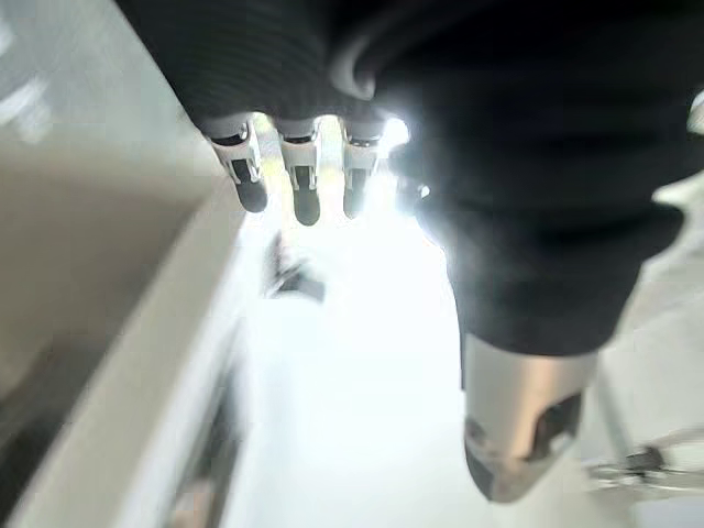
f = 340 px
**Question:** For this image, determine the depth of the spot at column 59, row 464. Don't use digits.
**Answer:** twenty-one centimetres

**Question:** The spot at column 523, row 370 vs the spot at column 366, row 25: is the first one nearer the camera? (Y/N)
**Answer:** N

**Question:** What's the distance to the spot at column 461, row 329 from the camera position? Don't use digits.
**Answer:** eleven centimetres

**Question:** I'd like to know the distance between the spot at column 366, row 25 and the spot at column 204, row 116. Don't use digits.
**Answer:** five centimetres

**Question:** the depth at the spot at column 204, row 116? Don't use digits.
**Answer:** eight centimetres

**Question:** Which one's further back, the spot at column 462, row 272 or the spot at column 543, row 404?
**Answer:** the spot at column 543, row 404

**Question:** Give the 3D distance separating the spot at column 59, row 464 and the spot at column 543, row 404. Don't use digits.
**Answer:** twenty-eight centimetres

